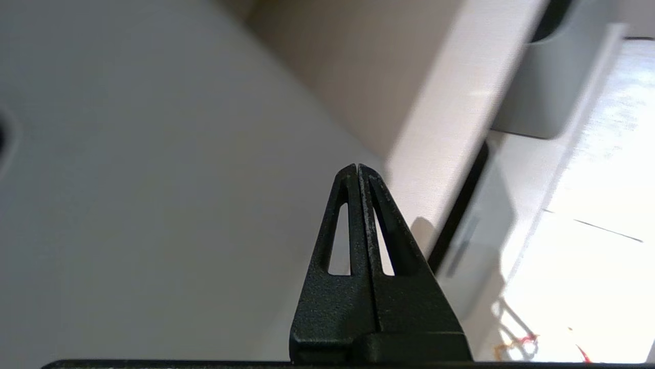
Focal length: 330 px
Tell me: the spot at (x=137, y=348) or the spot at (x=277, y=245), which is nearer the camera? Answer in a sentence.
For the spot at (x=137, y=348) versus the spot at (x=277, y=245), closer to the camera is the spot at (x=137, y=348).
Depth estimate for the spot at (x=192, y=188), please. Answer in mm. Answer in a sentence.
Seen from the camera, the spot at (x=192, y=188) lies at a depth of 159 mm.
depth of the spot at (x=154, y=332)
Answer in mm. Answer in a sentence.
Seen from the camera, the spot at (x=154, y=332) lies at a depth of 165 mm.
Quick one: depth of the spot at (x=74, y=20), in mm? Answer in a sentence.
From the lens, the spot at (x=74, y=20) is about 109 mm away.
What distance separates the spot at (x=198, y=150) from the camera, in mm? Answer in a sentence.
The spot at (x=198, y=150) sits 156 mm from the camera.
